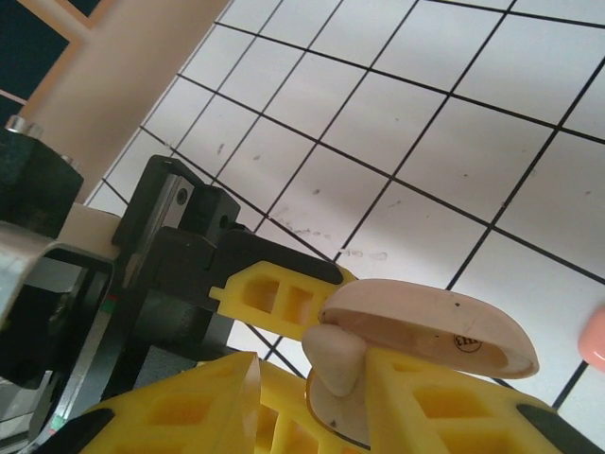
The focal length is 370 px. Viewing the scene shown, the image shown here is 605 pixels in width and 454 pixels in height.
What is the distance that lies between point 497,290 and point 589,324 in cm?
6.0

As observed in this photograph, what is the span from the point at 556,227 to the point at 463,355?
9.70 inches

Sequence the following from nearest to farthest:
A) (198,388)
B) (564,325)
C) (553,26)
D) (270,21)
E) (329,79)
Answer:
(198,388) < (564,325) < (553,26) < (329,79) < (270,21)

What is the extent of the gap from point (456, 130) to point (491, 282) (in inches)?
5.68

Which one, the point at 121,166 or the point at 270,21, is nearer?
the point at 270,21

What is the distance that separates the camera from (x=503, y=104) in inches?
13.20

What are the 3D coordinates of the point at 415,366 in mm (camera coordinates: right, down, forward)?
(24, 28, 78)

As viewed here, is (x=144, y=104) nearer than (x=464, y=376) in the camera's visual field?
No

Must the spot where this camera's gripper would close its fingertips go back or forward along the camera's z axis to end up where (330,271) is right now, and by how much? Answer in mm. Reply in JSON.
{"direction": "forward", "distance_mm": 27}

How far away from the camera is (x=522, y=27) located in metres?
0.351

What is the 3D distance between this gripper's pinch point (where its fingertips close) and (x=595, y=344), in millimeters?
240

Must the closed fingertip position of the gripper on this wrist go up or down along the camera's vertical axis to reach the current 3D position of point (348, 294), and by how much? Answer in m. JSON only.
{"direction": "up", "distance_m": 0.018}

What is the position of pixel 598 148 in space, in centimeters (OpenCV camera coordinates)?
(23.3, -6.5, 29.0)

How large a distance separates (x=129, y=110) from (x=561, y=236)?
631mm

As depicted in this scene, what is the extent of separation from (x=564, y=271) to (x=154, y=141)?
20.52 inches

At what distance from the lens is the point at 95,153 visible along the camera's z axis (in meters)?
0.619

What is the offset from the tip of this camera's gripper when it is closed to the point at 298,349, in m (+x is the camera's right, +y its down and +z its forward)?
(-0.006, 0.075, 0.251)

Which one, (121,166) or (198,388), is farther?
(121,166)

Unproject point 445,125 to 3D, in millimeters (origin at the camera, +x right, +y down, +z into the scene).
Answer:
(136, -100, 353)

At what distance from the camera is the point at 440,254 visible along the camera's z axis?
31.7 cm

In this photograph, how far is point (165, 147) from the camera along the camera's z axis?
53.3 cm

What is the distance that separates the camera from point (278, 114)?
454 mm

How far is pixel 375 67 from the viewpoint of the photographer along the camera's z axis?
0.413 metres

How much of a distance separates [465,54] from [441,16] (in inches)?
2.42

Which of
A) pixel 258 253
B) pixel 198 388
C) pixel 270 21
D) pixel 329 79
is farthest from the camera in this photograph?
pixel 270 21

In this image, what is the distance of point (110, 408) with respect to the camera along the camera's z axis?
2.54 inches

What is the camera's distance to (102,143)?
0.619 meters
